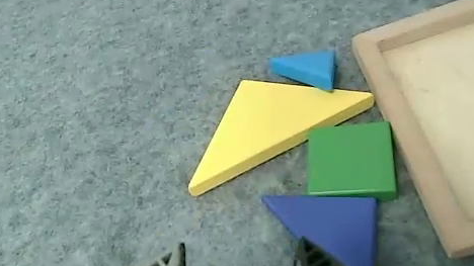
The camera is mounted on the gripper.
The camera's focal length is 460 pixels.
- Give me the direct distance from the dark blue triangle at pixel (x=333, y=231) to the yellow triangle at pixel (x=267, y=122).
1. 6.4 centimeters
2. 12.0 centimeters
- 1
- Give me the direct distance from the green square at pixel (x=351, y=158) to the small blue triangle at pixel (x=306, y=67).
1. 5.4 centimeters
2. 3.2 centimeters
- 1
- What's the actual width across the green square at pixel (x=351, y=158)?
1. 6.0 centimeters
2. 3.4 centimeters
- 2
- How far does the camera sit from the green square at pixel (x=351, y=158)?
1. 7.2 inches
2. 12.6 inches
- 1
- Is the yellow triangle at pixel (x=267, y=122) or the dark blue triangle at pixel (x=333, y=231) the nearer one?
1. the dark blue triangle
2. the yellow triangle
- 1
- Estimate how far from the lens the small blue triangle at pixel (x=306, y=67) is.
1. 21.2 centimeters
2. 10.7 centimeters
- 1
